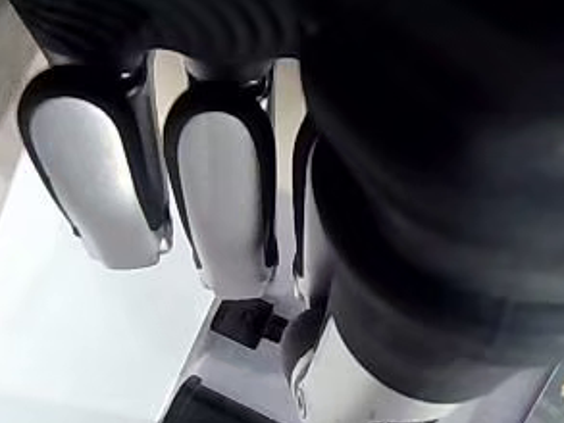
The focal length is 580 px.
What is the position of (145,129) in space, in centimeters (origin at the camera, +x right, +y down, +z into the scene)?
(-2.3, -1.3, 10.1)

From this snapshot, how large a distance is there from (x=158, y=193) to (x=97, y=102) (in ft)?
0.079

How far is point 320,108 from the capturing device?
2.88 inches

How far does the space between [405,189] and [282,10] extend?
0.028 meters

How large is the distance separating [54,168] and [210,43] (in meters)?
0.035

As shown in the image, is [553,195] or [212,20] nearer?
[553,195]

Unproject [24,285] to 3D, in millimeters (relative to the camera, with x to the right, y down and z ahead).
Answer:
(-74, 22, 171)

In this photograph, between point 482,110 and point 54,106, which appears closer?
point 482,110

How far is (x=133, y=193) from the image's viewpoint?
0.106m

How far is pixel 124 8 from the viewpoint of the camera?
0.082m

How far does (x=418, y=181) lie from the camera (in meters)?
0.066

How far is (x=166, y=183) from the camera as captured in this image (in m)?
0.112

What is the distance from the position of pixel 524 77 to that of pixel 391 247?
0.083 ft

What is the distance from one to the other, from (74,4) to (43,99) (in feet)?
0.049

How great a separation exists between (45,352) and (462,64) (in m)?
0.199

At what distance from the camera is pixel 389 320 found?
0.245 ft

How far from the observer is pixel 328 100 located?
0.071m

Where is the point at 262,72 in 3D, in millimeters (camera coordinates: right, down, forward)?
(-3, -22, 95)

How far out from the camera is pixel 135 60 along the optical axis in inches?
3.62

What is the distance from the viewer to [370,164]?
6.8cm
